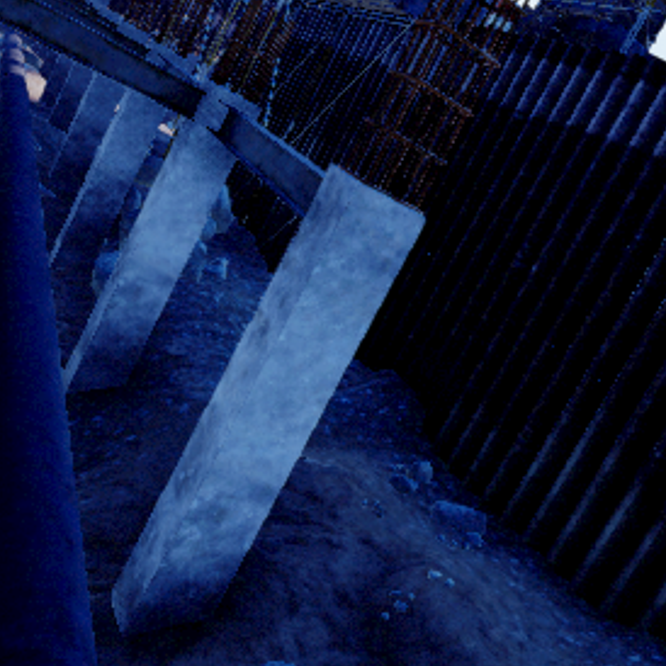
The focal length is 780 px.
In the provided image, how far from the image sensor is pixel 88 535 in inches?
319

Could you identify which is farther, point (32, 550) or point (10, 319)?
point (10, 319)

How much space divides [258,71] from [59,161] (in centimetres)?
1025

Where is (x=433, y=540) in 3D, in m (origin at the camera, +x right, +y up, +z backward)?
(1.10, -2.23, -8.21)

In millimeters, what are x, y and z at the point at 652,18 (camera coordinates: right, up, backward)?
(5607, 5542, -12964)

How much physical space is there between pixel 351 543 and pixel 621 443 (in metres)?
3.15

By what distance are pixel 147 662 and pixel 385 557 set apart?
2461mm

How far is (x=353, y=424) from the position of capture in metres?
11.4

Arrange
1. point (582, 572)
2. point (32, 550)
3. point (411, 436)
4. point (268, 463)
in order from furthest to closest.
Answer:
point (411, 436) > point (582, 572) > point (268, 463) > point (32, 550)

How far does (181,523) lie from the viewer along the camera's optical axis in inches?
245

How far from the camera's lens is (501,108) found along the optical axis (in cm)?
1275

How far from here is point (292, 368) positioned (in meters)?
5.99

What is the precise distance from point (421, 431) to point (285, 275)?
6034mm

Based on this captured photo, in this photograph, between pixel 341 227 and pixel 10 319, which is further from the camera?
pixel 10 319

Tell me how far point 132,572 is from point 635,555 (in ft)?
15.7

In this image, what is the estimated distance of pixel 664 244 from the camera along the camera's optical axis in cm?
865

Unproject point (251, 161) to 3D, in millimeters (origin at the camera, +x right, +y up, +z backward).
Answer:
(-769, 1794, -8687)

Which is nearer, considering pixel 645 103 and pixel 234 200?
pixel 645 103

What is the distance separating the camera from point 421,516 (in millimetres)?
8885

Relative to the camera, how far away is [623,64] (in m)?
10.4

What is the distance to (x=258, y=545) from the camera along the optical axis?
7660 millimetres

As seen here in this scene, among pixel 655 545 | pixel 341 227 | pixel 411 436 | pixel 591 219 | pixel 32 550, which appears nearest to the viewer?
pixel 32 550

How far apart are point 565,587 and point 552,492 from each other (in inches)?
45.7
